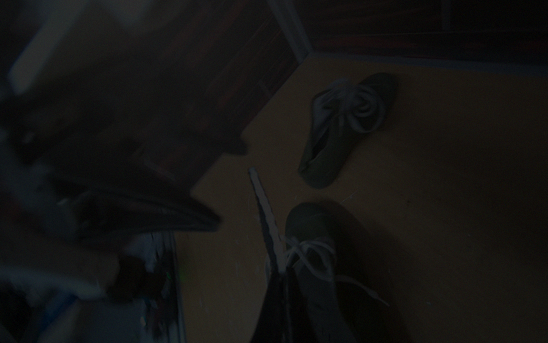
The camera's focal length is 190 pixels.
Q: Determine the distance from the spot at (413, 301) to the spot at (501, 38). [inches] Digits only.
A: 15.0
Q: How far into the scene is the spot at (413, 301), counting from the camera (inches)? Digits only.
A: 9.0
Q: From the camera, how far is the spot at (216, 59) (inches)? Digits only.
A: 24.1
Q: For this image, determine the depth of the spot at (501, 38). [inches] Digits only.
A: 11.4
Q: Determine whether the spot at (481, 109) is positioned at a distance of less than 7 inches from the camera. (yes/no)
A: no
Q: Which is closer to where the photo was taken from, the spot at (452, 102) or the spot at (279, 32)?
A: spot at (452, 102)
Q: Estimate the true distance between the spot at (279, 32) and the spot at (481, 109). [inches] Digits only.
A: 23.5
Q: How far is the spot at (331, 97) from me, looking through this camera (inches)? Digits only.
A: 14.0
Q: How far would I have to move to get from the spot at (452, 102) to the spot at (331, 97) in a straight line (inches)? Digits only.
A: 7.6
